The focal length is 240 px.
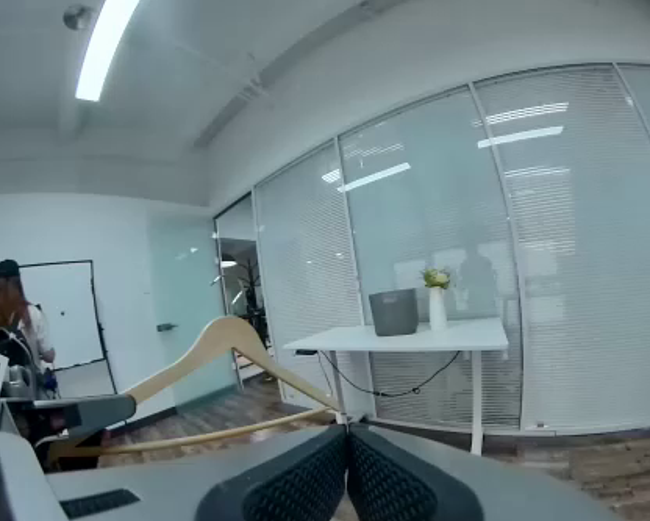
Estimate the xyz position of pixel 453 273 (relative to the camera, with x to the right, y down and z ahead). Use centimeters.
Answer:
(82.1, 6.1, 138.1)

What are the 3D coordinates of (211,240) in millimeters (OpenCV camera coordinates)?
(-1511, -300, 3079)

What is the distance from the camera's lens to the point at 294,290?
218.6 cm

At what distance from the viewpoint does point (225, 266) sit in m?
3.075

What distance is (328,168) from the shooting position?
2.044 metres

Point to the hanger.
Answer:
(211,355)

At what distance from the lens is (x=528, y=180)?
1.138m

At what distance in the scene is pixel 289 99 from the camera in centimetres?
239.0

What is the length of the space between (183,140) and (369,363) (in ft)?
11.866

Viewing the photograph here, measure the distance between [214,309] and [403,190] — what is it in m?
2.566

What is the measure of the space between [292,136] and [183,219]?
5.571 ft

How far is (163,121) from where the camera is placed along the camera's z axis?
8.665 ft

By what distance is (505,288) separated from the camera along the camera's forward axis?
1184mm

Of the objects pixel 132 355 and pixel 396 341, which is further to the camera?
pixel 132 355

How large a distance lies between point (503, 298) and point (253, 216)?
240.7cm

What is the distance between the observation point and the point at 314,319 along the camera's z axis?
2.029 meters

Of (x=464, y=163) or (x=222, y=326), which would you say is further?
(x=464, y=163)

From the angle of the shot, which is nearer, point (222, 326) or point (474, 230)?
point (222, 326)
